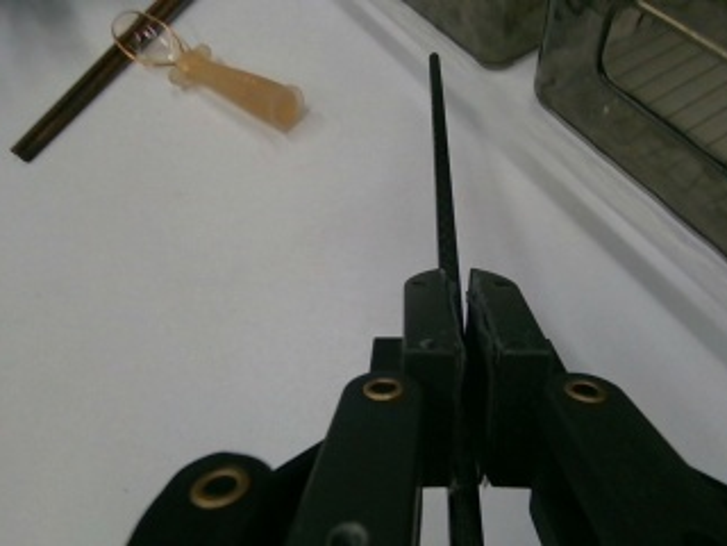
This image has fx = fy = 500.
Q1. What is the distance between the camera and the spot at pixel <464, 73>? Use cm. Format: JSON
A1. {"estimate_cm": 23.4}

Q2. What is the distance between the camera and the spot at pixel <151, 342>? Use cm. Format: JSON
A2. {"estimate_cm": 18.8}

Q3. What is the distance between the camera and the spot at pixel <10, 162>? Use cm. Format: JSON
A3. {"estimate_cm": 26.1}

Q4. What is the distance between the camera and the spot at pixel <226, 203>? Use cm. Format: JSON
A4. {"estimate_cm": 21.8}

